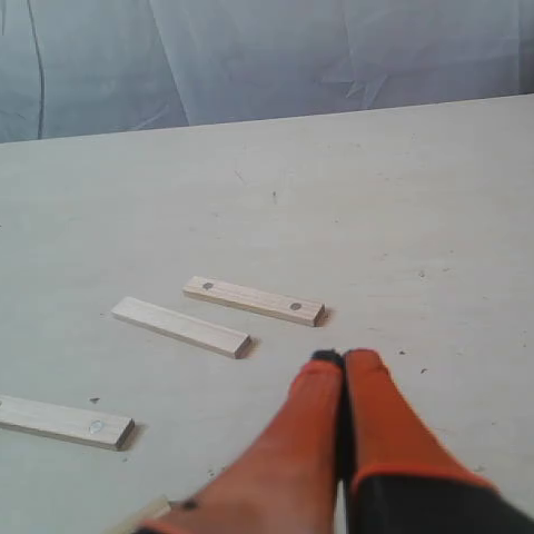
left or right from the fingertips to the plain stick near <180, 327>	left
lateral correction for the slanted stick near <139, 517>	left
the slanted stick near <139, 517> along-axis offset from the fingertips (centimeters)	11.0
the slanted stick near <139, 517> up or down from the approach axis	down
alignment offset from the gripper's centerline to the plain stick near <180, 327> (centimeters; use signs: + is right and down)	[-11.2, 11.5]
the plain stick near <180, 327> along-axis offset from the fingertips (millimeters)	236
